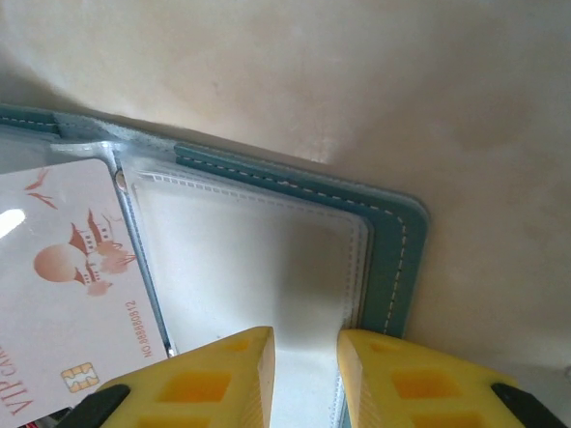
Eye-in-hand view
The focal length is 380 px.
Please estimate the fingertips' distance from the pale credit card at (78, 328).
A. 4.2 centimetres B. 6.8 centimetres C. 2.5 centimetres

B.

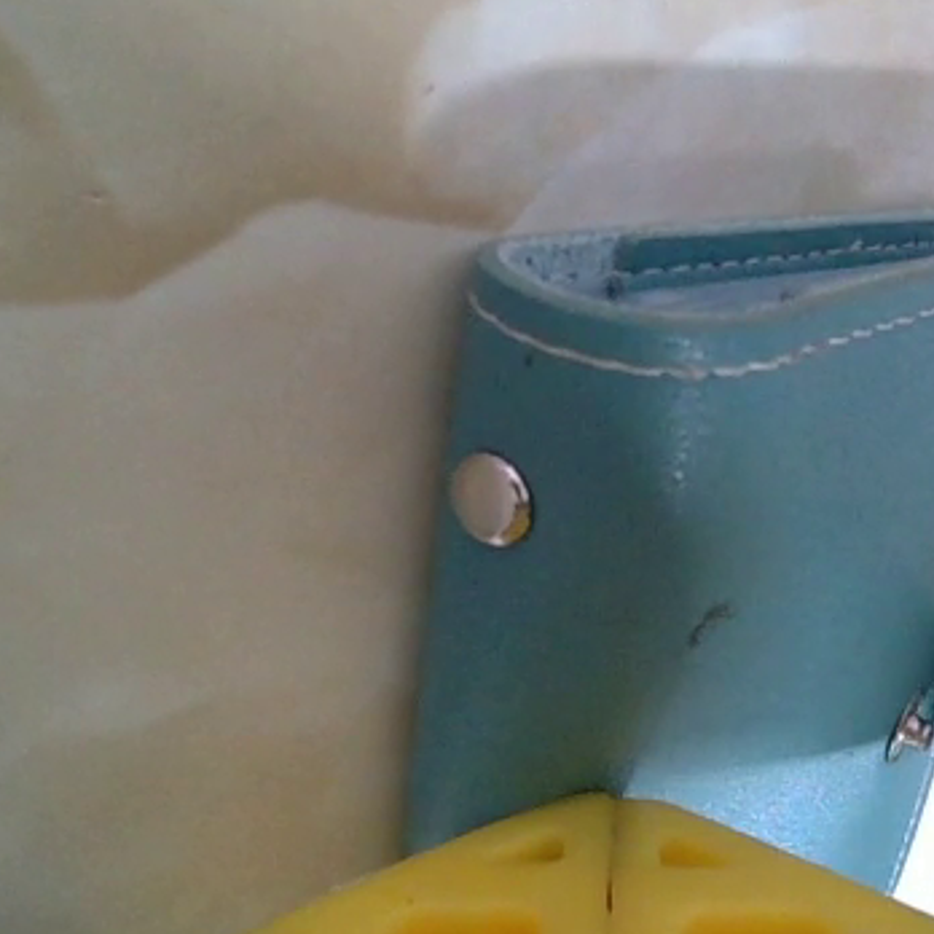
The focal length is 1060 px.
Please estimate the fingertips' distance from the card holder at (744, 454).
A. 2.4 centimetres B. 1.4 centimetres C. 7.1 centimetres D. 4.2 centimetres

D.

